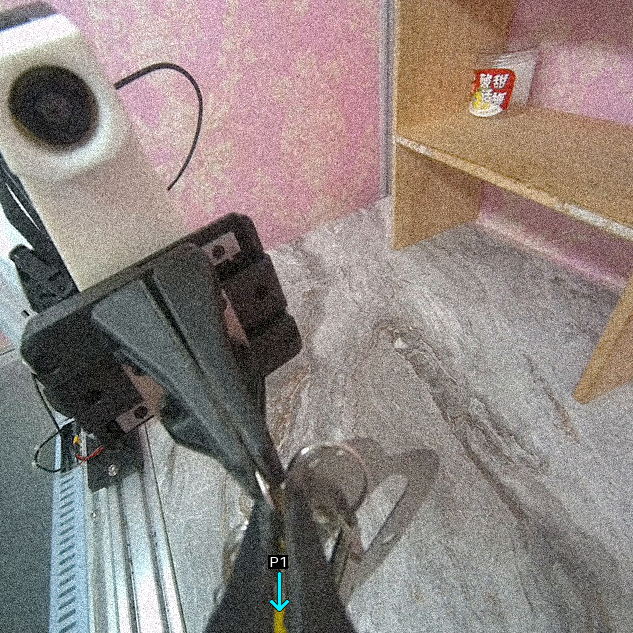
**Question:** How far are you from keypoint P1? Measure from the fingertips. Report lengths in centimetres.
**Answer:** around 3.5 centimetres

